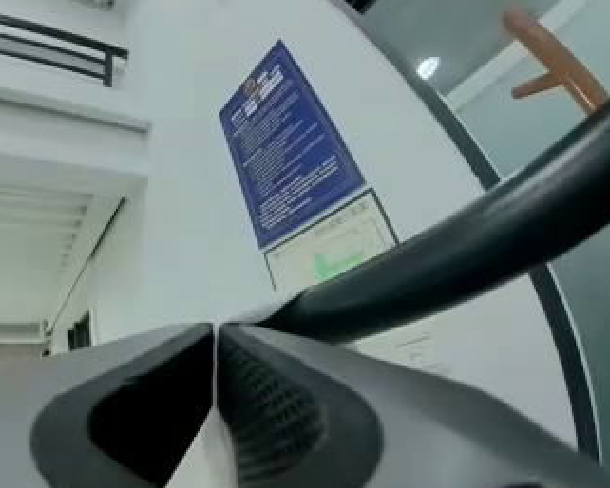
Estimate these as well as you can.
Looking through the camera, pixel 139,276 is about 1216 mm away.
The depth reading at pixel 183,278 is 931 mm.
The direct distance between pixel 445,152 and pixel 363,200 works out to 158 mm.
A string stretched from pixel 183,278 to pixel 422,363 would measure 759 mm.
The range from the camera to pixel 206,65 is 852 mm.
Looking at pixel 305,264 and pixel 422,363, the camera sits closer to pixel 422,363.
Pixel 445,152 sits 441 mm from the camera.
